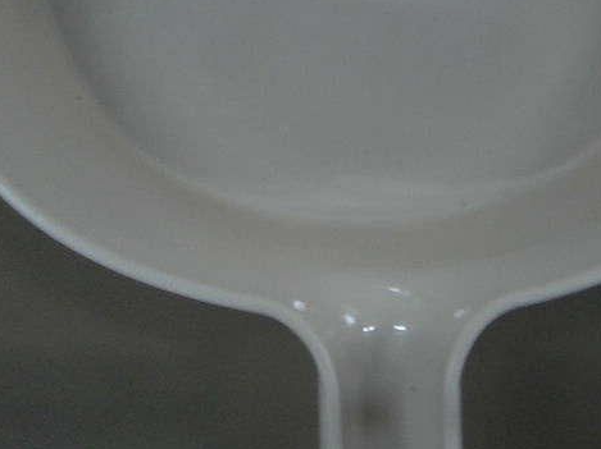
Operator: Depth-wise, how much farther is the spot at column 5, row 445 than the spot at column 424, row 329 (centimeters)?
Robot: 7.4 centimeters
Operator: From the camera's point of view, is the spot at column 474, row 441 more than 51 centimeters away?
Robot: no
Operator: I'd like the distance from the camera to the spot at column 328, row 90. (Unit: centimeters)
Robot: 17.9 centimeters
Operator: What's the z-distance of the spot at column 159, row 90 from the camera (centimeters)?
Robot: 18.1 centimeters
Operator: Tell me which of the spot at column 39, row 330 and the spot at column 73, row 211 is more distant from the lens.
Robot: the spot at column 39, row 330
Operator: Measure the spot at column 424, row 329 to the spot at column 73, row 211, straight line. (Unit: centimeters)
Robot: 8.1 centimeters
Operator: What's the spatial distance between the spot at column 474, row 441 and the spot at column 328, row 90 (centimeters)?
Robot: 13.0 centimeters
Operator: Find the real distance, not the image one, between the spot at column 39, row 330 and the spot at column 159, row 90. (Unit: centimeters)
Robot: 8.8 centimeters
